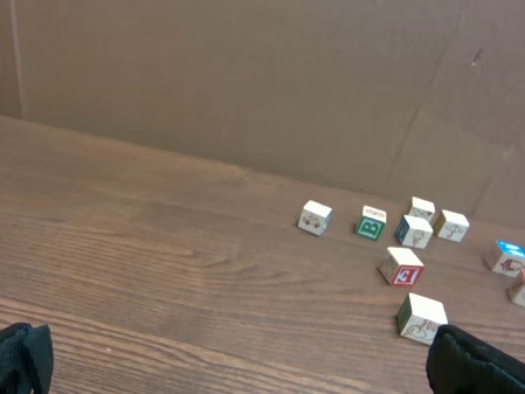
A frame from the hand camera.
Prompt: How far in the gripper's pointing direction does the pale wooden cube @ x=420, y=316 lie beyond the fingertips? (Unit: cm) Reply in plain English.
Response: 18 cm or so.

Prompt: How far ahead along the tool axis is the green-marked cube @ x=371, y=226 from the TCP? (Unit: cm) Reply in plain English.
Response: 35 cm more.

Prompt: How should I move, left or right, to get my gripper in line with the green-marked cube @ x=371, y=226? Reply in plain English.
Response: The answer is right.

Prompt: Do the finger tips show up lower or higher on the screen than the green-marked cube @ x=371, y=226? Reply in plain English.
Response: In the photo, the finger tips appear lower than the green-marked cube @ x=371, y=226.

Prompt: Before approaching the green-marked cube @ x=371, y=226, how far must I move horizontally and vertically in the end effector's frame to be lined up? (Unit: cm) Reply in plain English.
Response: It's 18 cm right and 16 cm down in the gripper's frame.

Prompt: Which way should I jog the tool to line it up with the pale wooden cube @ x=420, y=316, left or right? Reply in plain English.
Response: Pretty sure it's right.

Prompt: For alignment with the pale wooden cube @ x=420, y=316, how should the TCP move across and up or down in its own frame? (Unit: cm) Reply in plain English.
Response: The sideways and vertical offset from the gripper's axis to the pale wooden cube @ x=420, y=316 is 17 cm right and 15 cm down.

